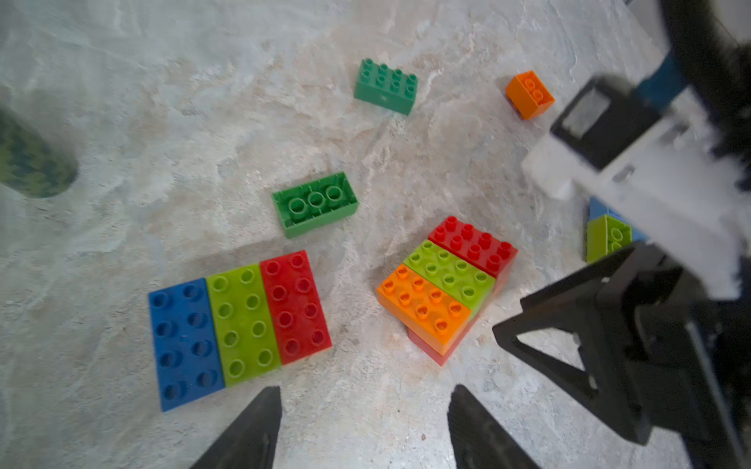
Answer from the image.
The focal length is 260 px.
Q: Is the orange brick seen at x=431, y=313 within 1 inch of the gripper's line of approach?
A: no
Q: Determine the vertical component, in the gripper camera image, of the green brick seen at x=387, y=88's offset from the gripper's pointing line. Roughly is fine.
A: 4 inches up
Q: How far is the orange brick seen at x=431, y=313 in front of your fingers, counting only the direction they point? Roughly is fine.
A: 3 inches
